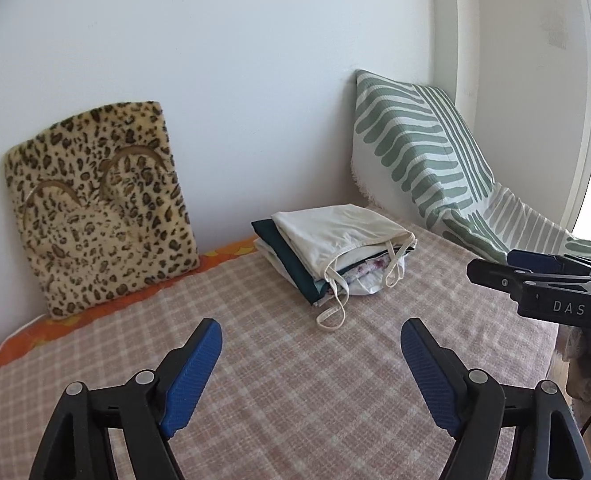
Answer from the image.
What is the distance between the camera and the leopard-print cushion @ (95, 211)?
Answer:
40.6 centimetres.
quick q: the point at (89, 311) farther from cam than the point at (229, 367)?
Answer:
Yes.
Is it the case that the checked blanket @ (317, 397) is closer to the camera than the point at (145, 324)?
Answer:
Yes.
How far is the checked blanket @ (317, 397) located from the point at (439, 142)?
Answer:
81.4 centimetres.
The point at (258, 29) — depth?
Answer:
51.3 centimetres.
